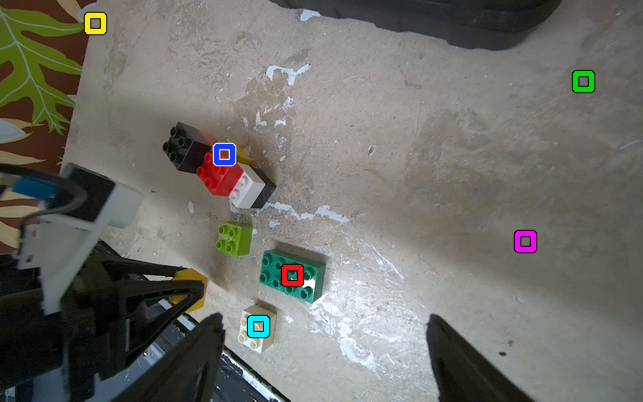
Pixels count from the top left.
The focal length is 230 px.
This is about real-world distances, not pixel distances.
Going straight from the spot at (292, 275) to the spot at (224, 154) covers thirteen centimetres.
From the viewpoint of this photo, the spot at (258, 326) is twenty-three centimetres away.
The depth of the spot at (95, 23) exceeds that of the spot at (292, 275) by twenty-seven centimetres.
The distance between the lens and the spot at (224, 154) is twenty-three centimetres.
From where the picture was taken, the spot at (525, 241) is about sixteen centimetres away.
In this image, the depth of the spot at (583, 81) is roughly sixteen centimetres.
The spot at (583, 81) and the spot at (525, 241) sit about eleven centimetres from each other.
